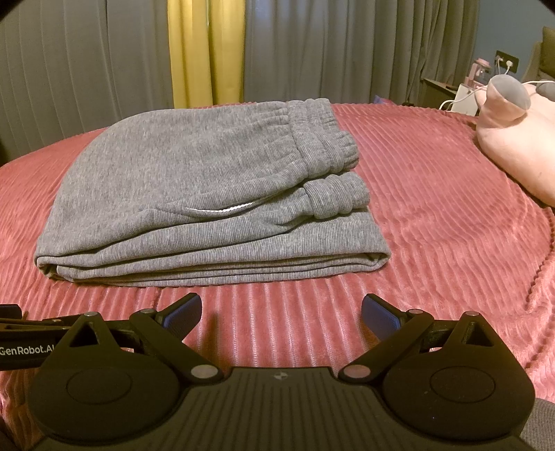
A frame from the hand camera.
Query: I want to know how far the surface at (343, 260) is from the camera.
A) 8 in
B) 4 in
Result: A) 8 in
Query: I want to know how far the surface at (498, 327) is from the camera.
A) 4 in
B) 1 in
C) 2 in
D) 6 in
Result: D) 6 in
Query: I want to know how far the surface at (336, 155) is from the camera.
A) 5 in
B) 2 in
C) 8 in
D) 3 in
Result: C) 8 in
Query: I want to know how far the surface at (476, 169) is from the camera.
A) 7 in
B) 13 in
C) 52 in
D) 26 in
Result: B) 13 in
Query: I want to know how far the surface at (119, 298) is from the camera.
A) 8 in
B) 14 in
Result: A) 8 in
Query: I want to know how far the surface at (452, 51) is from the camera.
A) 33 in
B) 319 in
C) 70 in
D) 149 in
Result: A) 33 in
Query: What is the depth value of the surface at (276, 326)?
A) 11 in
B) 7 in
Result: B) 7 in
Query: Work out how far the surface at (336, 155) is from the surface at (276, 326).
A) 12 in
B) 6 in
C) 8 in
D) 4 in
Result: B) 6 in
